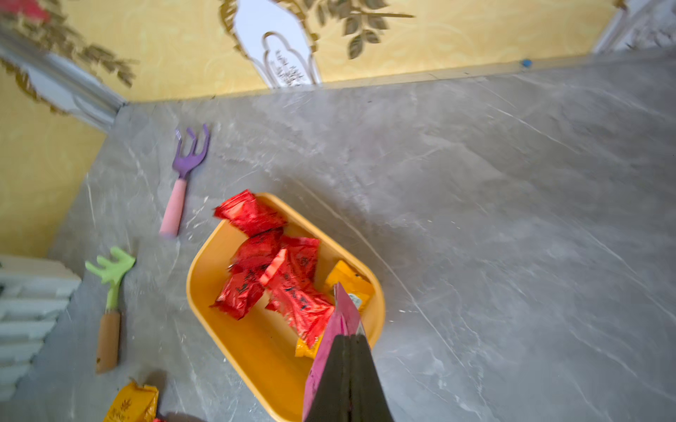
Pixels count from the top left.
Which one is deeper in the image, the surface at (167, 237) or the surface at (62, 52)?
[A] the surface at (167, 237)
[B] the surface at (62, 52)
B
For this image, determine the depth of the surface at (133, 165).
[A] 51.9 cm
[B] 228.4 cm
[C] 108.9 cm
A
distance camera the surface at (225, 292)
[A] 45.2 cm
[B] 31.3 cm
B
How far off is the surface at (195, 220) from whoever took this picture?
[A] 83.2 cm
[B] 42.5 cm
B
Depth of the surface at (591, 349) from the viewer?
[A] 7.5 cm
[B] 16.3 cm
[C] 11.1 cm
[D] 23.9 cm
D
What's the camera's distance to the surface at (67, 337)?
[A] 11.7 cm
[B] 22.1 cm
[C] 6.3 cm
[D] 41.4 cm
D
